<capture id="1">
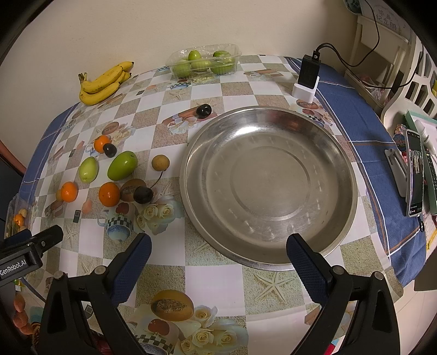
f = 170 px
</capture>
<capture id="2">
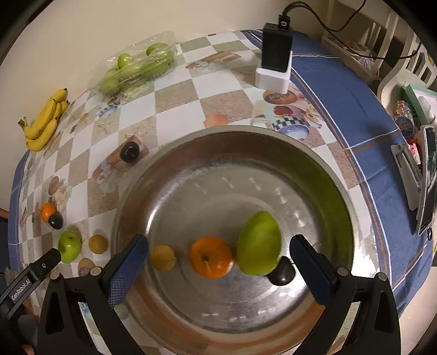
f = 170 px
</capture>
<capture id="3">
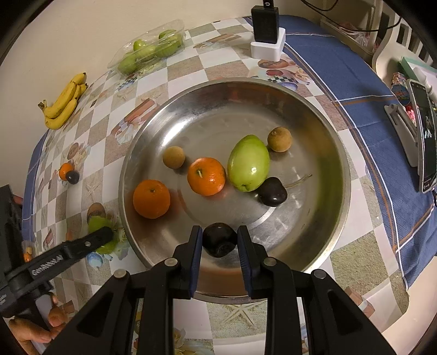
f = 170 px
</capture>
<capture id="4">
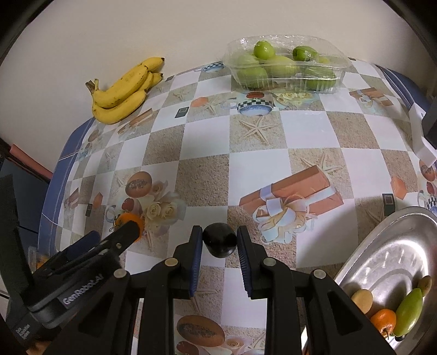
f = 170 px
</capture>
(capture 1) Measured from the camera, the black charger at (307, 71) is nine inches away.
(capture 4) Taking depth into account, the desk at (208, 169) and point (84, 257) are six inches apart.
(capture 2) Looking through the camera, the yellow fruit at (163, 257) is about five inches away.
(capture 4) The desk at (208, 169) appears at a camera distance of eight inches.
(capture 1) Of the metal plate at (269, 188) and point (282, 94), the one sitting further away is point (282, 94).
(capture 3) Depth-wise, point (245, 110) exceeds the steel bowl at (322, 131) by two inches.
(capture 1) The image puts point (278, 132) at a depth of ten inches.
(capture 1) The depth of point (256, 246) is seven inches.
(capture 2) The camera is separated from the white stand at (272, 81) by seven inches.
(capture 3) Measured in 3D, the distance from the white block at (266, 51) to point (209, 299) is thirteen inches.
